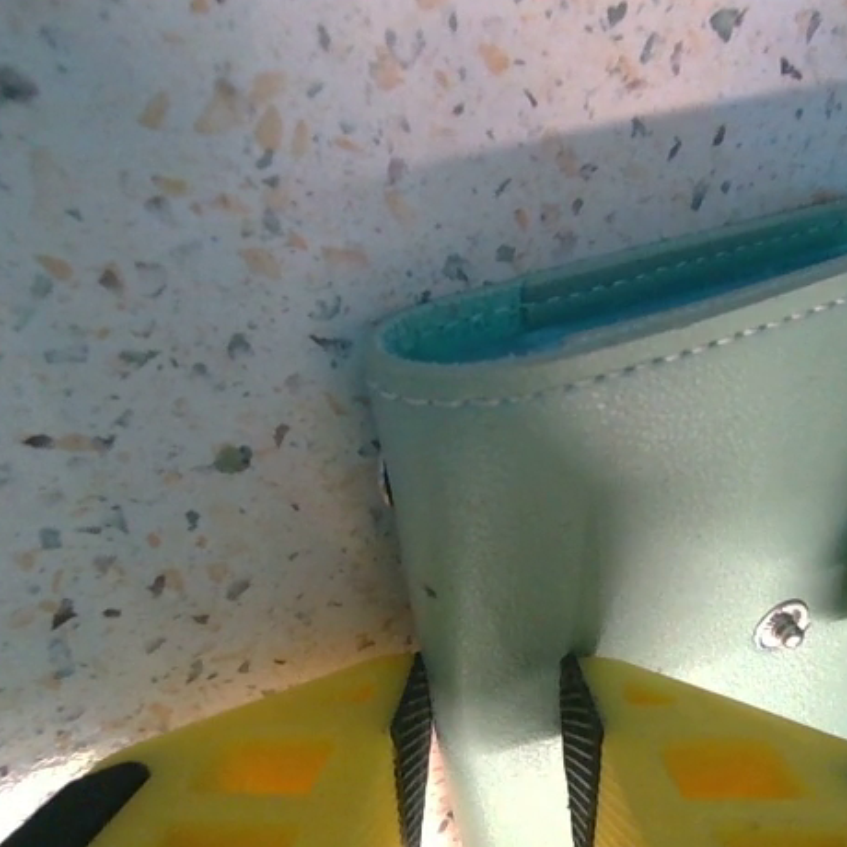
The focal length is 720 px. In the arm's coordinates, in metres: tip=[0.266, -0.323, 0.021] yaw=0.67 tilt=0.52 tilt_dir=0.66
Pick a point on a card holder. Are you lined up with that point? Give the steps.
Card holder: pixel (672, 450)
Where the gripper would land: (497, 691)
Error right in the image: about 0.015 m
Error up in the image: about 0.037 m
Image right, in the arm's axes = (cos(yaw), sin(yaw)) = (cos(0.67), sin(0.67)) = (0.784, 0.621)
Image up, in the arm's axes = (-sin(yaw), cos(yaw)) = (-0.621, 0.784)
Move = error right * image right + error up * image up = 0.015 * (0.784, 0.621) + 0.037 * (-0.621, 0.784) = (-0.011, 0.038) m
New position = tip + move = (0.266, -0.323) + (-0.011, 0.038) = (0.255, -0.285) m
Distance to move = sqrt((-0.011)^2 + 0.038^2) = 0.040 m
Lined up (within 0.02 m)? 0.040 >= 0.02, so no
